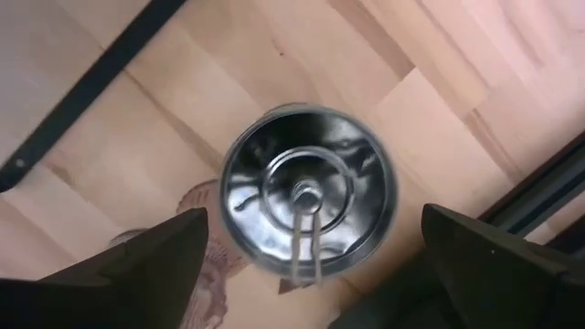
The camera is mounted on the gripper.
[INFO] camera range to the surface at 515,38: 7.6 inches.
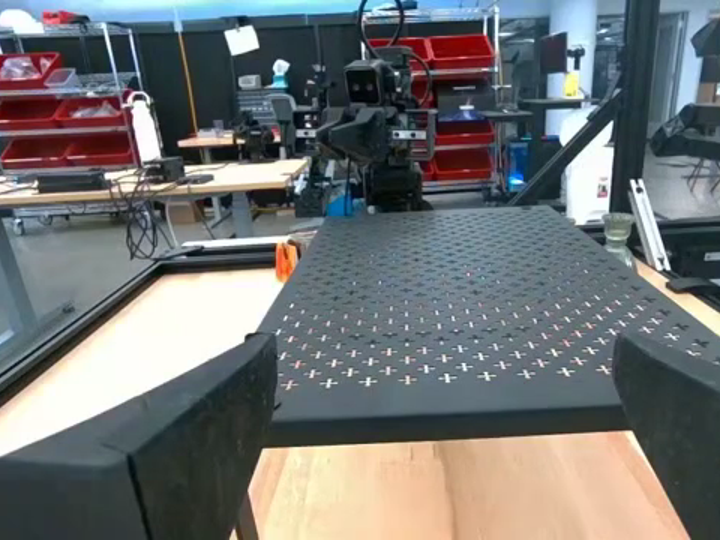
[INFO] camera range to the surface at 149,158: 88.5 inches.
